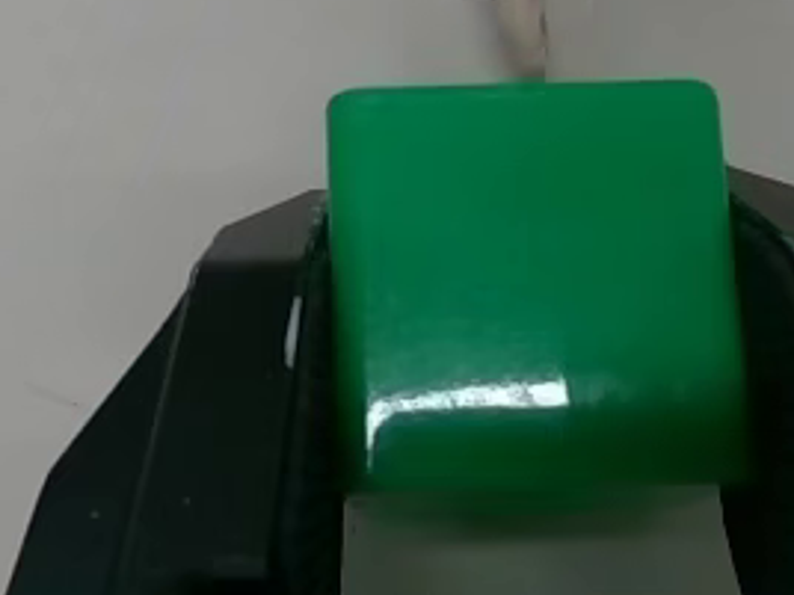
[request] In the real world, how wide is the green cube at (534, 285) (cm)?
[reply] 2.7 cm
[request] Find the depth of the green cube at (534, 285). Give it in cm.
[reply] The green cube at (534, 285) sits about 7.8 cm away.
